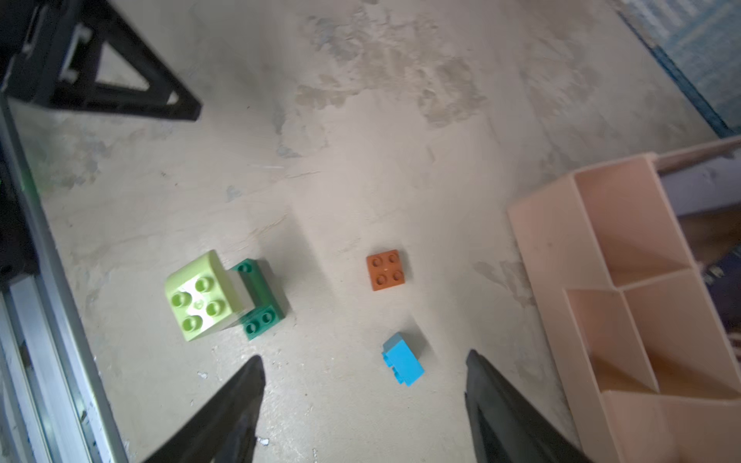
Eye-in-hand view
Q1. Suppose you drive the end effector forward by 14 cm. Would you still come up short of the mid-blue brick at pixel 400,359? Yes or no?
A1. no

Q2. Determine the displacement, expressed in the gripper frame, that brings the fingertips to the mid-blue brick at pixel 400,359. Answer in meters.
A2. It's 0.027 m to the right, 0.105 m down and 0.091 m forward in the gripper's frame.

